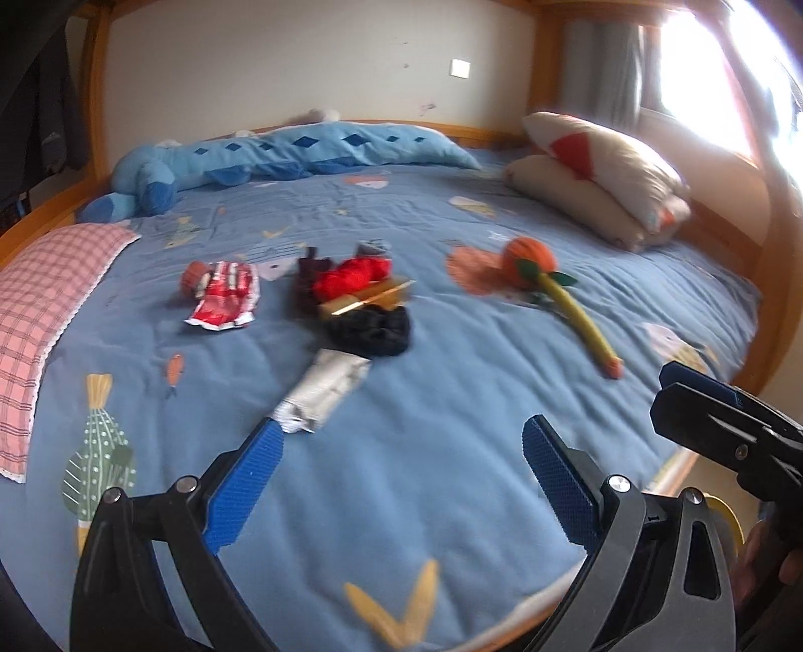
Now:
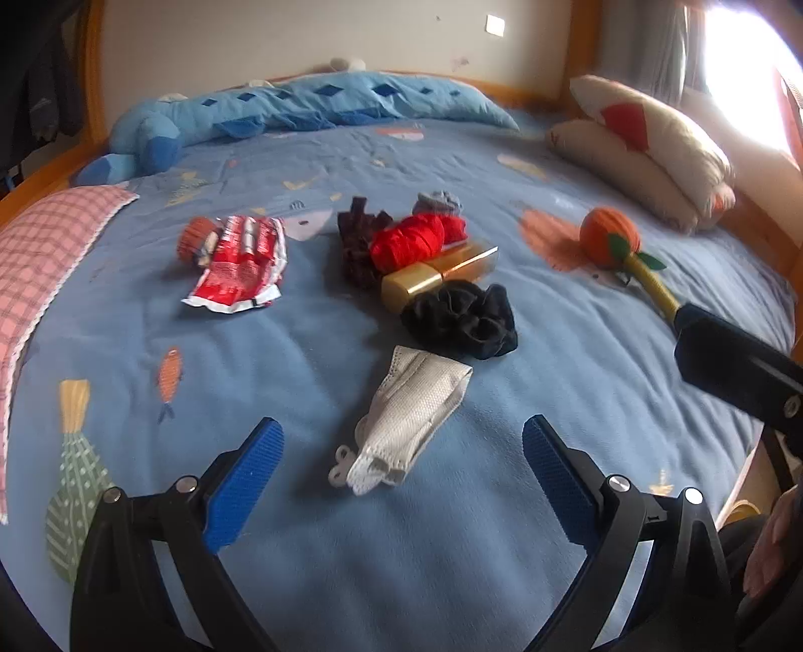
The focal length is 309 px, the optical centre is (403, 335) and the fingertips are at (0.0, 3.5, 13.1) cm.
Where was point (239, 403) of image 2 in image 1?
[221, 385]
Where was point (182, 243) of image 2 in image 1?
[184, 280]
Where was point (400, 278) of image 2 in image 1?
[330, 305]
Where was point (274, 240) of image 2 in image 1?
[249, 280]
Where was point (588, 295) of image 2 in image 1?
[492, 310]
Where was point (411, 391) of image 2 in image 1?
[322, 372]
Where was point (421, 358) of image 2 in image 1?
[334, 354]
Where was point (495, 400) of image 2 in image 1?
[388, 383]
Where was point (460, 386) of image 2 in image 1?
[359, 372]
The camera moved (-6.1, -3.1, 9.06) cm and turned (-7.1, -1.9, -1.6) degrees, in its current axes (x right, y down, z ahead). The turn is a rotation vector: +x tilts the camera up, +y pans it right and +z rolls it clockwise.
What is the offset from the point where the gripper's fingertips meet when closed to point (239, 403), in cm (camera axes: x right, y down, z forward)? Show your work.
Match in image 1: (221, 385)
Lens distortion: large, but it has little effect on this depth
With the camera's turn undone = (221, 385) rotated by (7.1, 1.9, 1.6) degrees = (236, 341)
Shift in y = 341 − 403 = -62 px
Pixels from centre = 341 − 335 = 6 px
Depth = (focal length × move down − pixels from centre × move ahead) / shift = (309 × (-3.1) − 6 × 9.06) / (-62) = (-957.9 − 54.36) / (-62) = -1012.26 / (-62) = 16.3 cm
Right of the camera ≈ -9.8 cm
Down from the camera ≈ 4.1 cm
Offset = (right, down, depth) − fingertips = (-9.8, 4.1, 16.3) − (0.0, 3.5, 13.1) = (-9.8, 0.6, 3.2) cm
Is that point where the fingertips would close? no
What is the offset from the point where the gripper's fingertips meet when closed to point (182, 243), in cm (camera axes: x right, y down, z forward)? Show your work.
Match in image 1: (184, 280)
Lens distortion: too large to triangulate
Depth ≈ 21.6 cm
Right of the camera ≈ -19.7 cm
Down from the camera ≈ -8.2 cm
Offset = (right, down, depth) − fingertips = (-19.7, -8.2, 21.6) − (0.0, 3.5, 13.1) = (-19.7, -11.7, 8.5) cm
Is that point where the fingertips would close? no
